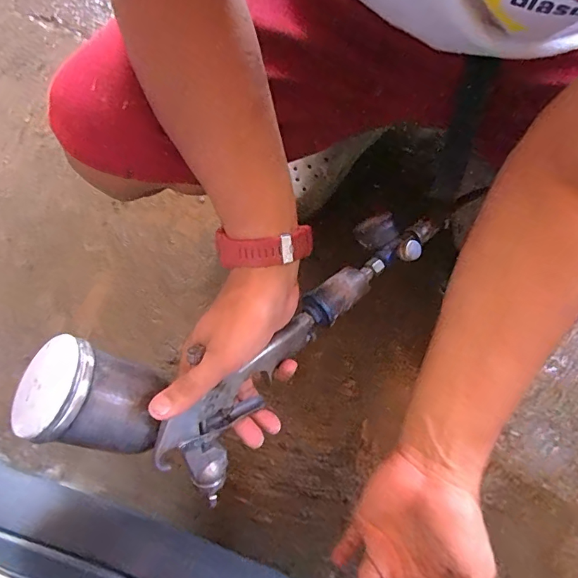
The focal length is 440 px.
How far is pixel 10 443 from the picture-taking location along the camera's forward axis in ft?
2.003

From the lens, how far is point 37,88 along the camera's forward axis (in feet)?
2.520

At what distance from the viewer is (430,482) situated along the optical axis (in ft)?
1.131

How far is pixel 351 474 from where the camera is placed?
600 millimetres

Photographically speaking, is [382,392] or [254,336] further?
[382,392]

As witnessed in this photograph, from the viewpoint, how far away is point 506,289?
31.0 centimetres

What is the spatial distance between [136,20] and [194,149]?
85mm

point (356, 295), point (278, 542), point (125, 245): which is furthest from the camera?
point (125, 245)

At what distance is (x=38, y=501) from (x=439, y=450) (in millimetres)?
372

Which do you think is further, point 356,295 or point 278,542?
point 278,542

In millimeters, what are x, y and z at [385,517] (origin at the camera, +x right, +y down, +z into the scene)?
(80, 190, 376)

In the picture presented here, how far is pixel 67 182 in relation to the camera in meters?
0.719

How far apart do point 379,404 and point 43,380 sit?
444 mm

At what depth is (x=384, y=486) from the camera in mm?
367

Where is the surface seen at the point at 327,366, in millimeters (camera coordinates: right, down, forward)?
(57, 114, 659)

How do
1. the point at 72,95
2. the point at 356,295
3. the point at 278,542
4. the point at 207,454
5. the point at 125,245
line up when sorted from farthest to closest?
the point at 125,245
the point at 278,542
the point at 356,295
the point at 207,454
the point at 72,95

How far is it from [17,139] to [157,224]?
0.994 ft

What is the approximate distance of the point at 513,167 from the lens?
0.316m

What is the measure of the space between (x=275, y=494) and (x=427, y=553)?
282 millimetres

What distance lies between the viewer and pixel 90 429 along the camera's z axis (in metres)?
0.325

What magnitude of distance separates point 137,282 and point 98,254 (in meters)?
0.082

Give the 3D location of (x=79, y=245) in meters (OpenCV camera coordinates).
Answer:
(-0.339, -0.070, 0.695)

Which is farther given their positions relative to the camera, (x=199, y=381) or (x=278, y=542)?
(x=278, y=542)
